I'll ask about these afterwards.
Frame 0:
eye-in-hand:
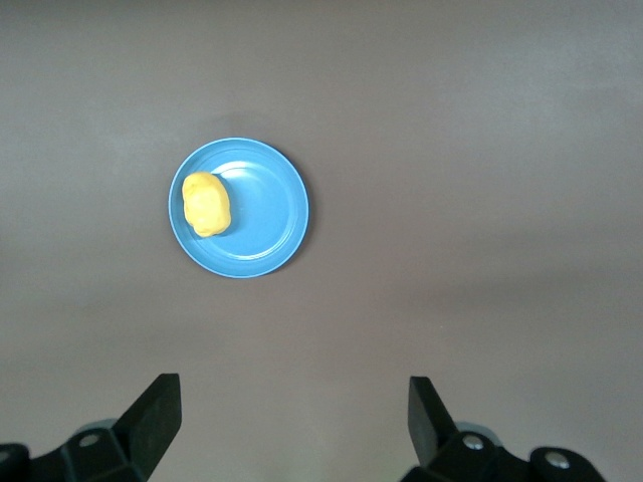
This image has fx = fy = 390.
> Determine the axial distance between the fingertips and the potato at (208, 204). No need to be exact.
37 centimeters forward.
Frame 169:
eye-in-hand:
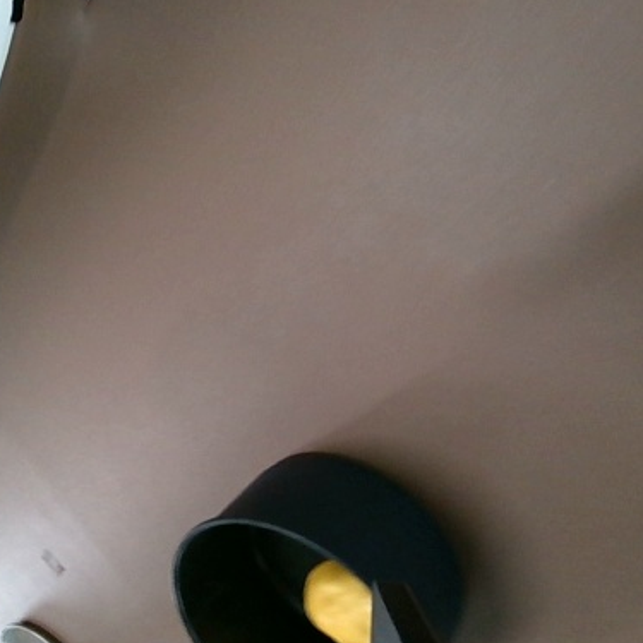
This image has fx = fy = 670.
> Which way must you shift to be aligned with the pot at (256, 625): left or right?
My answer: right.
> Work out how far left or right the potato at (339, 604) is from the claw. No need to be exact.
8 centimeters to the right, roughly.
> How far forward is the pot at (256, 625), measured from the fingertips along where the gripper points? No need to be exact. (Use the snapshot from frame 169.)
The pot at (256, 625) is 29 centimeters ahead.
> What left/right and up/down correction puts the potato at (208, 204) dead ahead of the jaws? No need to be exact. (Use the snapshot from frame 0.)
Jog 14 centimeters to the left and 7 centimeters up.
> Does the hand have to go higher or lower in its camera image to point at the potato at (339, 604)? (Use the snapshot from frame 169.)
Head down to aim at the potato at (339, 604).
